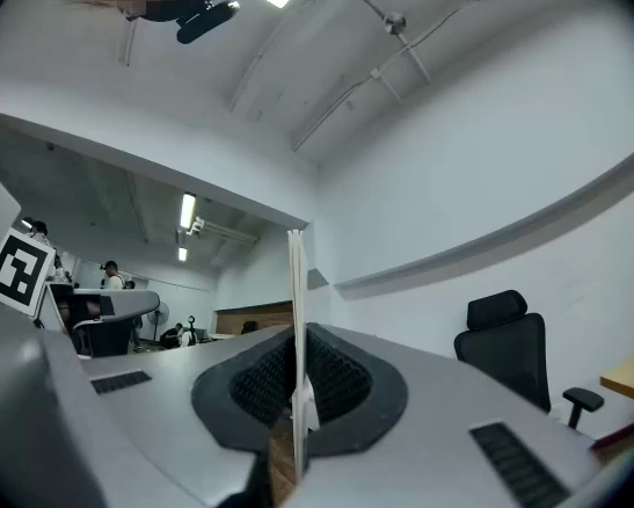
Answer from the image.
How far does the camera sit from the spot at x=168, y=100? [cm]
100.7 cm
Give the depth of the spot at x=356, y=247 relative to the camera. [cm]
150.8 cm
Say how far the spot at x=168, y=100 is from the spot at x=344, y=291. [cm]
266.8 cm
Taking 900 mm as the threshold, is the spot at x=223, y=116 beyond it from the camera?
yep
